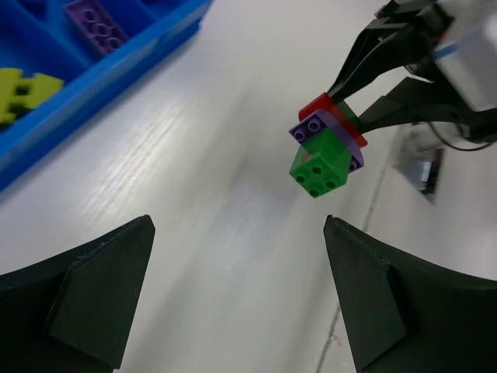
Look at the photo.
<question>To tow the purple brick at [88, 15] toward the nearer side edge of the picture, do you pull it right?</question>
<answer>no</answer>
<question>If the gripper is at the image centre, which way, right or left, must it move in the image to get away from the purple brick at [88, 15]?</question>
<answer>right</answer>
